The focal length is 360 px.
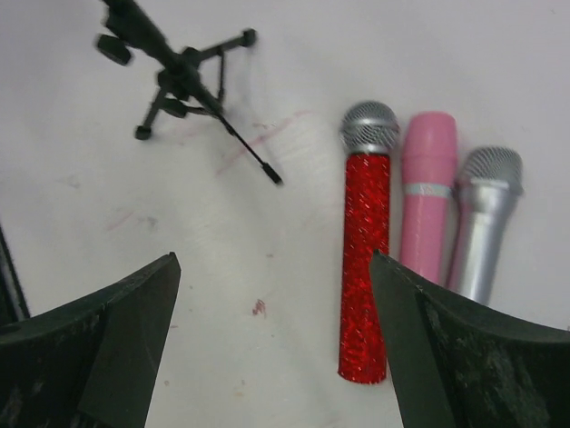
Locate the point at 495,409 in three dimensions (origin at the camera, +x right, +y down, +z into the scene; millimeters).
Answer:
(38, 36, 64)

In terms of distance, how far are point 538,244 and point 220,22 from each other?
0.381 metres

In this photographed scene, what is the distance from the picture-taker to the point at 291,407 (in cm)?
31.7

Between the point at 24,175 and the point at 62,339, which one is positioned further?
the point at 24,175

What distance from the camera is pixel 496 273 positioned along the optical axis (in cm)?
29.9

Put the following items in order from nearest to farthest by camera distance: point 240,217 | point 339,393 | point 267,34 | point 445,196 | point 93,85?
point 445,196, point 339,393, point 240,217, point 267,34, point 93,85

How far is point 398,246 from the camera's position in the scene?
318 mm

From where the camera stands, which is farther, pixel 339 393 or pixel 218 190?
pixel 218 190

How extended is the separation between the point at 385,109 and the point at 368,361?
203 millimetres

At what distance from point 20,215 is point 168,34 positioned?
265 millimetres

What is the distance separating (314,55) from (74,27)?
0.298 metres

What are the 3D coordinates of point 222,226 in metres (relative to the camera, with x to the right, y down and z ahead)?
(-0.061, 0.013, 0.354)

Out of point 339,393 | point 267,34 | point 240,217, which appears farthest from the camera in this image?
point 267,34

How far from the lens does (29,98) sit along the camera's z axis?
42.5 centimetres

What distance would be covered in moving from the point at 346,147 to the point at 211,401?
26.3 centimetres

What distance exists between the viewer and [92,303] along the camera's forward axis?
0.309 feet

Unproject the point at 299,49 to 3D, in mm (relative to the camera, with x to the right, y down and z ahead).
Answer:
(15, -169, 364)

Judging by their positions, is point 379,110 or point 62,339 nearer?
point 62,339

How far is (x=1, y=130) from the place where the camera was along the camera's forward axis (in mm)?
427

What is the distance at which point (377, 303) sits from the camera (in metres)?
0.139

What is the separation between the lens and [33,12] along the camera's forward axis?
44.3cm

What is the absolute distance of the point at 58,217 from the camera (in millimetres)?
394

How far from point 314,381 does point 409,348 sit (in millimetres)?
241
